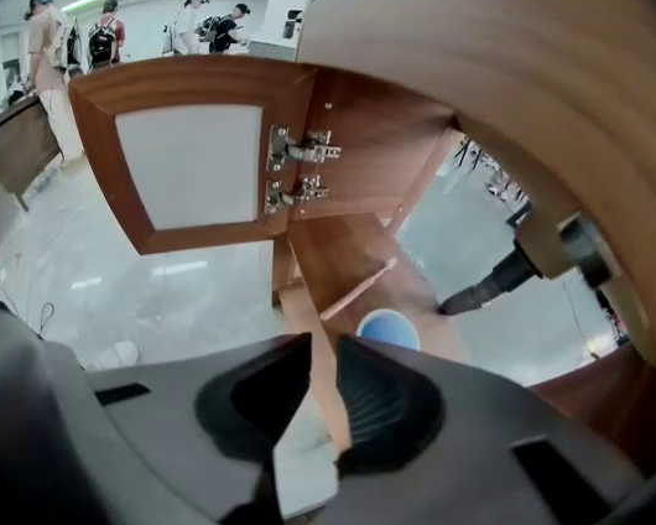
[INFO] the point at 451,146 z-depth: 33.0 cm
[INFO] lens-to-blue cup distance: 21.5 cm
[INFO] the point at 430,124 camera range: 26.6 cm
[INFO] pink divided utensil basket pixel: not in view
